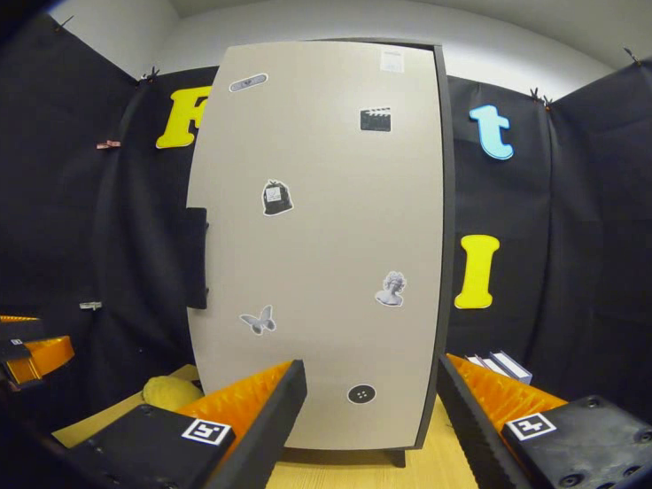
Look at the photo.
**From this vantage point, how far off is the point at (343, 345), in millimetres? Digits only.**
327

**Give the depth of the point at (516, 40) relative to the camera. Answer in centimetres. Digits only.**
83.7

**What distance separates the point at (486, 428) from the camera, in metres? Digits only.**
0.065

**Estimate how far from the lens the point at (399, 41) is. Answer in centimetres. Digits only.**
32.3

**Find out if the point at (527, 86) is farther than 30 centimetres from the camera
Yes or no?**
Yes

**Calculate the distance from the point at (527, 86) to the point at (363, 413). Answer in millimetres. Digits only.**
1434

